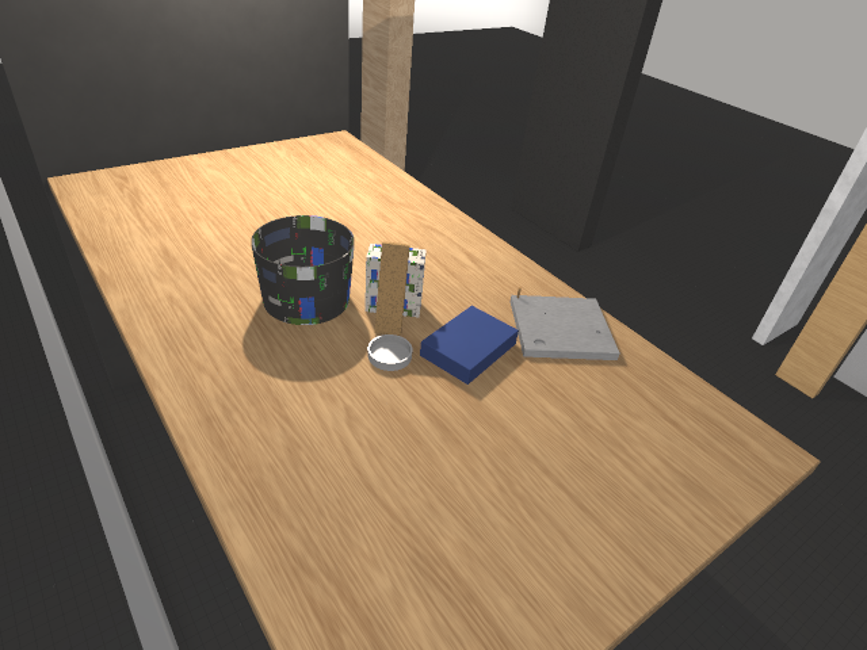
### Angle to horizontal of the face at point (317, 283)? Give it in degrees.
86

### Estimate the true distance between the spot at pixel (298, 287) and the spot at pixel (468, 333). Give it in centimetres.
30.1

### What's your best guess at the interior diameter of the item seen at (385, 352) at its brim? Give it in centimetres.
6.9

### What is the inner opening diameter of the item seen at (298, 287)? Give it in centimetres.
17.4

